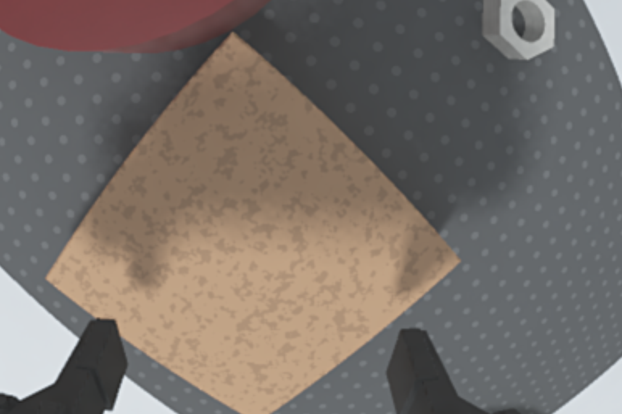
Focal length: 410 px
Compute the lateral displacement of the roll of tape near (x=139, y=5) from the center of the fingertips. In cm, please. 2.8 centimeters to the left or so.
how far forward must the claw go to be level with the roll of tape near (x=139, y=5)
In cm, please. Something like 1.5 centimeters.
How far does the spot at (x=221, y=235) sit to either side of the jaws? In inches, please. 0.5 inches to the left, approximately.
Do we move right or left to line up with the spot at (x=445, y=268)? Right, judging by the image.
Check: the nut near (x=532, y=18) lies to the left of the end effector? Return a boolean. false
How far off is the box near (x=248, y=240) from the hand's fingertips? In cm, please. 3.7 centimeters.
